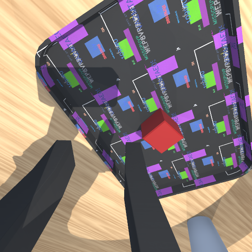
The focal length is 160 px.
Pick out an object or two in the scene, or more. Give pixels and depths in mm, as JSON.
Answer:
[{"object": "tray", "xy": [150, 74], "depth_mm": 184}, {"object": "cup", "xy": [204, 236], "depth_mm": 307}, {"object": "cube", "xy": [160, 131], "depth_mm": 183}]

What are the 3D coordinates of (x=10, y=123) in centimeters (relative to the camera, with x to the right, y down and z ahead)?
(-16.8, -0.4, 23.0)

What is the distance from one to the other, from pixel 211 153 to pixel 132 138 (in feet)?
0.408

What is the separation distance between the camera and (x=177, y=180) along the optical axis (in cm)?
28.0

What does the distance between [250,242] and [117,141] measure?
0.452m

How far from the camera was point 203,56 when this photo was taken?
6.78 inches

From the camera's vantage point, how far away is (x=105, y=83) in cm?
19.1

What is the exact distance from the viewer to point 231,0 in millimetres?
136

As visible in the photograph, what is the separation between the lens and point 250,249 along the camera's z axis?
0.419 m

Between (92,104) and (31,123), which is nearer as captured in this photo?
(92,104)

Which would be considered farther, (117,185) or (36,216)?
(117,185)

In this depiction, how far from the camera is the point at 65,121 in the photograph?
22.5 cm

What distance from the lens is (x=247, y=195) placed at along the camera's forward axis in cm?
30.1

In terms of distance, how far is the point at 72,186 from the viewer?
302 millimetres

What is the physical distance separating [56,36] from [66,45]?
0.059 feet

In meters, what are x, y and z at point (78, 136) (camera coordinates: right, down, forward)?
(-0.072, 0.016, 0.239)

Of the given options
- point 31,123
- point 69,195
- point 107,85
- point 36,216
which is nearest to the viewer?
point 36,216

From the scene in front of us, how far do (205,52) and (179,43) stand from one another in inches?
1.18
